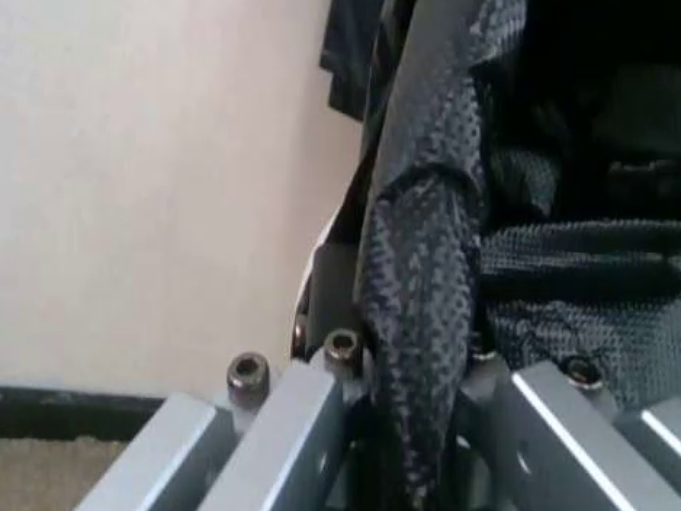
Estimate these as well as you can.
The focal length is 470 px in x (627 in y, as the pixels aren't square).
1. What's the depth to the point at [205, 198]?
Estimated at 38.3 centimeters.
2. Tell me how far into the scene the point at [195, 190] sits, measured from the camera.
I'd estimate 37.9 centimeters.
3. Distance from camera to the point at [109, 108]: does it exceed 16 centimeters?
Yes
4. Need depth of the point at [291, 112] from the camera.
Its depth is about 35.9 centimeters.
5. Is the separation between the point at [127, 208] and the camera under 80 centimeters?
Yes
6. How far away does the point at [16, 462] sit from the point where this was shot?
The point at [16, 462] sits about 45.4 centimeters away.
